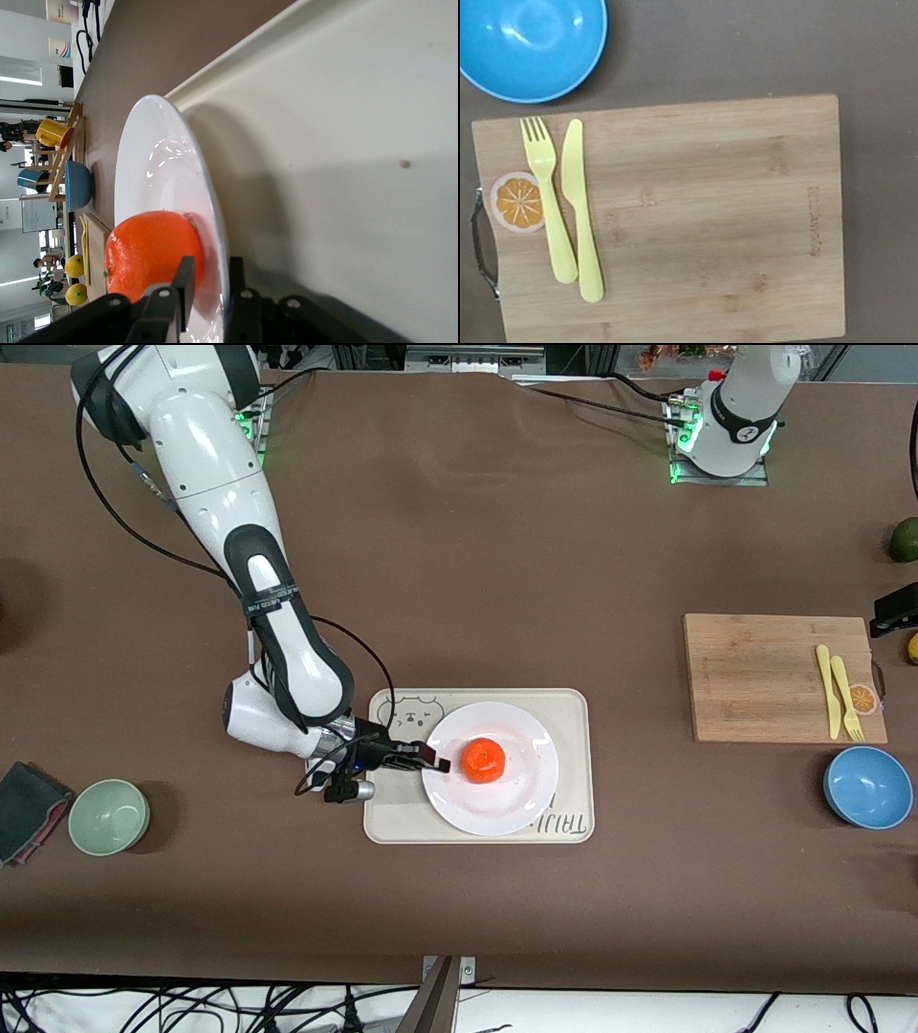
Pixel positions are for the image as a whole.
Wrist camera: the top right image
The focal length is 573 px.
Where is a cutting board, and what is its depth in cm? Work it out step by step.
Pixel: (679, 226)
Edge pixels: (495, 240), (841, 215)
Span in pixels = √((841 − 495)² + (240 − 215)²) = 347 px
Actual span ≈ 32.3 cm
Distance from the camera = focal length × actual span ÷ span in pixels = 573 × 32.3 ÷ 347 = 53.3 cm
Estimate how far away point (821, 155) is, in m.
0.520
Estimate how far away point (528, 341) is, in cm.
54.9
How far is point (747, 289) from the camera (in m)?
0.543
